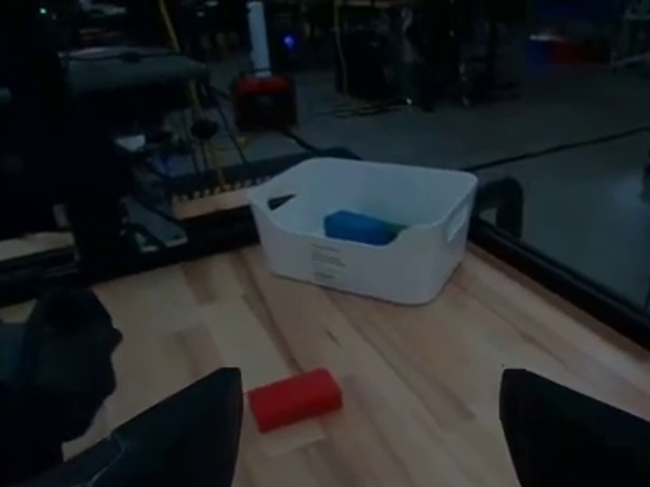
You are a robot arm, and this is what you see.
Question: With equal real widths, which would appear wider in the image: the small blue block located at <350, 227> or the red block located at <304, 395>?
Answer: the red block

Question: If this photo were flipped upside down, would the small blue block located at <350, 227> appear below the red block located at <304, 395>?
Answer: yes

